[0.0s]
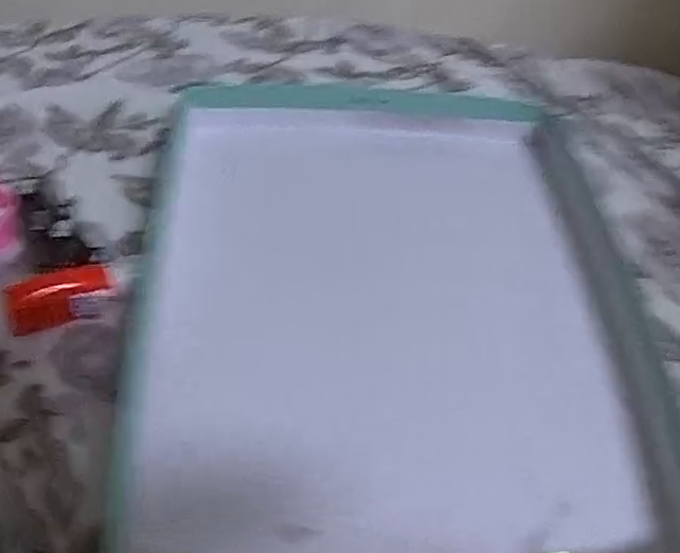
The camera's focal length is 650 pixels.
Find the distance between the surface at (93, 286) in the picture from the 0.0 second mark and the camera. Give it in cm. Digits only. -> 27.7
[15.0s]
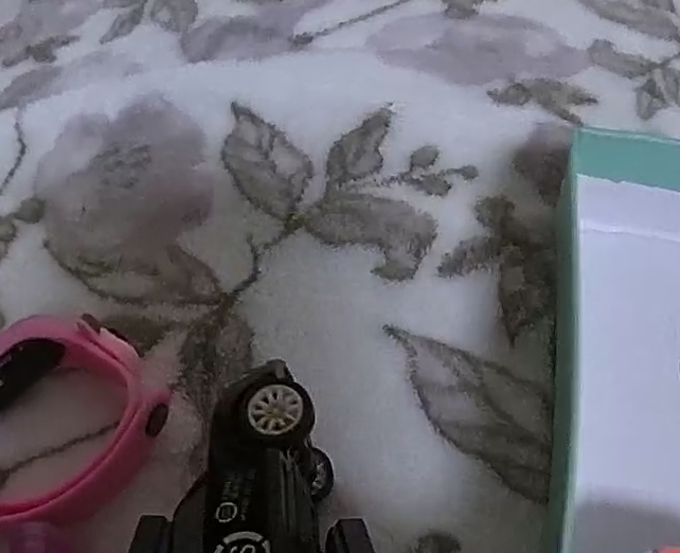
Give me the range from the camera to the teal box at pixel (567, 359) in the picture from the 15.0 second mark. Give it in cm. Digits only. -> 12.1
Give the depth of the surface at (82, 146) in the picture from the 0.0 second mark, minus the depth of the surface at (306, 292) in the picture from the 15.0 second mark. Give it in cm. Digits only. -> 21.3
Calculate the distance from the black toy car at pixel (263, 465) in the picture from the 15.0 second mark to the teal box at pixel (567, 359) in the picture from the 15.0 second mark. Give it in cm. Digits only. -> 6.1
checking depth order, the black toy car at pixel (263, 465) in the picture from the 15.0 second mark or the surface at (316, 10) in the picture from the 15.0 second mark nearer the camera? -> black toy car at pixel (263, 465) in the picture from the 15.0 second mark
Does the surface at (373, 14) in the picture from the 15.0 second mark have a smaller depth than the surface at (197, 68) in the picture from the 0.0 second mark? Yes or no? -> Yes
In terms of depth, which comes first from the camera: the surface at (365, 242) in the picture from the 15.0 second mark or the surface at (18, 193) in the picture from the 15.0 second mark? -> surface at (365, 242) in the picture from the 15.0 second mark
